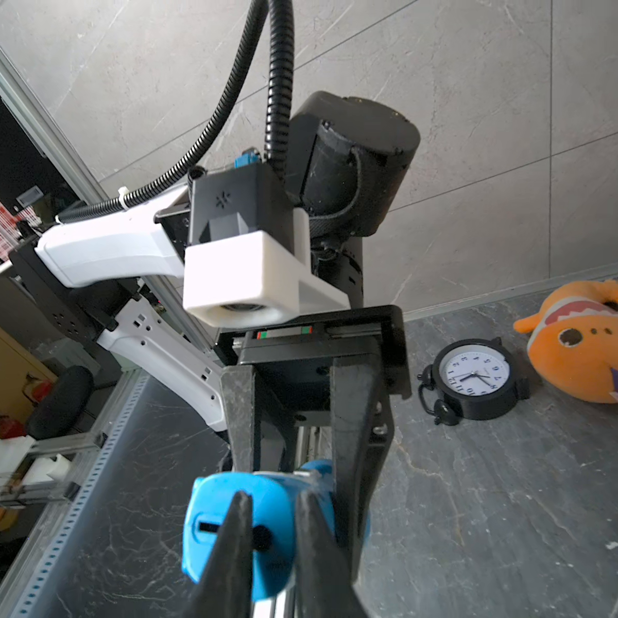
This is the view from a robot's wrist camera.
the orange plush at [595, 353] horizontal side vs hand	right
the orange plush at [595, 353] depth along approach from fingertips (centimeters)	25.8
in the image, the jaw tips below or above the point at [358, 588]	above
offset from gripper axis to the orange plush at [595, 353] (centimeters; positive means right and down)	34.1, 12.0
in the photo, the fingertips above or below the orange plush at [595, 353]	below
